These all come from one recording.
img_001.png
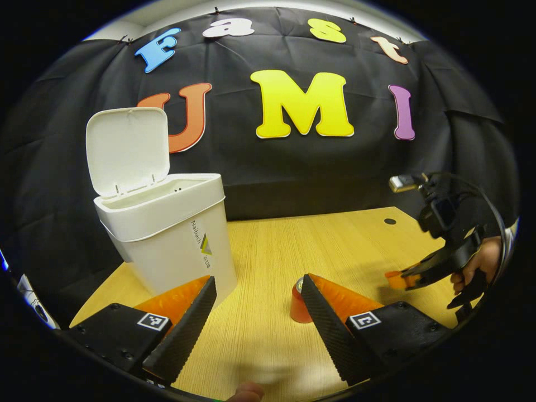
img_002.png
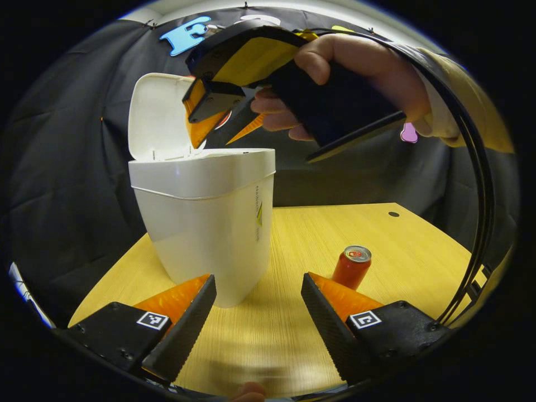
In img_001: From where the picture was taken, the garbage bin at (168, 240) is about 0.191 m away.
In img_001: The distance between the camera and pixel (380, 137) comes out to 0.532 m.
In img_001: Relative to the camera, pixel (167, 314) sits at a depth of 0.069 m.
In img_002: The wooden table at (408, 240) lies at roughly 0.422 m from the camera.
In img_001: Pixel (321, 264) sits 0.404 m from the camera.
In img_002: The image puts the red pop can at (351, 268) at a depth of 0.242 m.
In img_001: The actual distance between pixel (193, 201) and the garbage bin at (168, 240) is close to 0.066 m.
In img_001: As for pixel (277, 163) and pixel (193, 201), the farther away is pixel (277, 163).
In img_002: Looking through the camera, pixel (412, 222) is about 0.540 m away.
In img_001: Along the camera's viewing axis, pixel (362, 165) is 0.573 m out.
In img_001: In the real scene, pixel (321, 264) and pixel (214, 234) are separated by 0.284 m, point to point.
